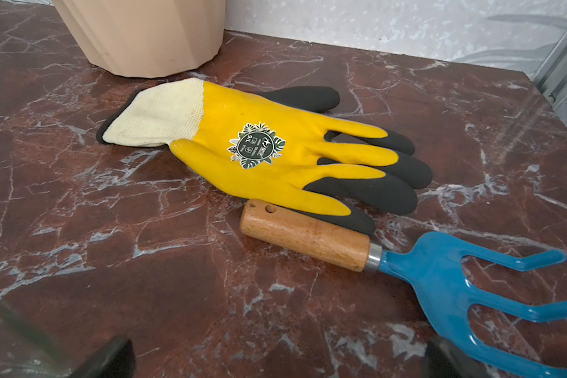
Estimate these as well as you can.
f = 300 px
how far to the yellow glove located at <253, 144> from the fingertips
16.0 cm.
